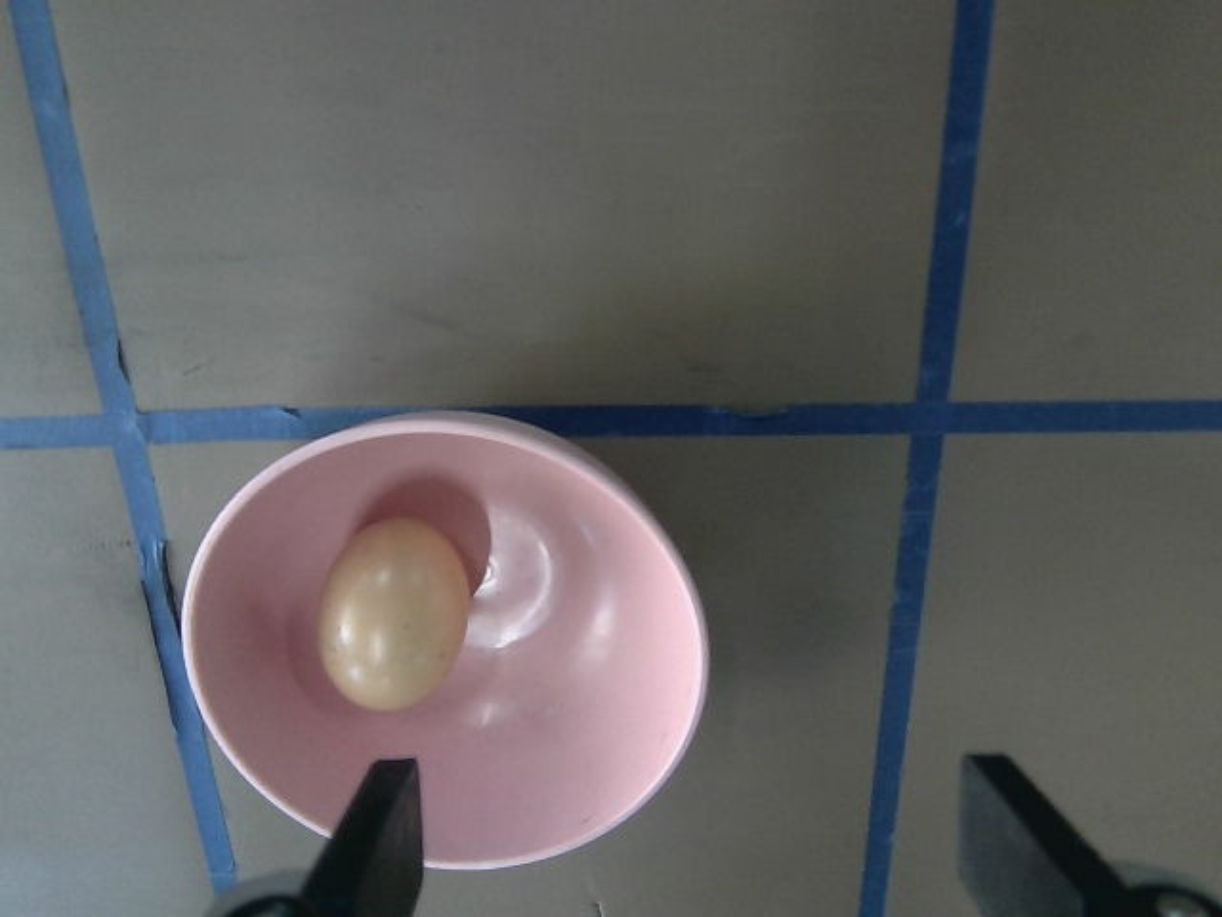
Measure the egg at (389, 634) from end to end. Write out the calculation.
Real span ~ 5.5 cm
Edges: (378, 710), (408, 517)
Apparent span = sqrt((408 - 378)**2 + (710 - 517)**2) = 195 px
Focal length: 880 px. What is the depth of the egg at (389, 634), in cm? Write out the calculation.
Distance from the camera = focal length * real span / apparent span = 880 * 5.5 / 195 = 24.8 cm
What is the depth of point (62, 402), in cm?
26.1
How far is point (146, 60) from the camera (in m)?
0.228
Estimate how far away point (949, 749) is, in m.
0.304
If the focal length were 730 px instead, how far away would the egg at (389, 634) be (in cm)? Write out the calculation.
Distance from the camera = focal length * real span / apparent span = 730 * 5.5 / 195 = 20.6 cm
